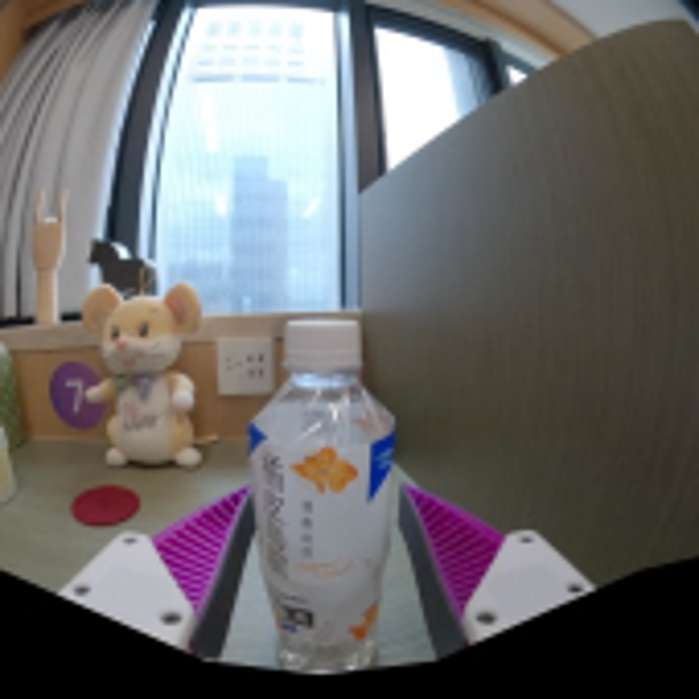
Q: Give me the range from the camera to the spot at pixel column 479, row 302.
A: 292 millimetres
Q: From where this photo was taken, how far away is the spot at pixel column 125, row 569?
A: 71 millimetres
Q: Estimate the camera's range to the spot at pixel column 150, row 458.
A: 421 millimetres
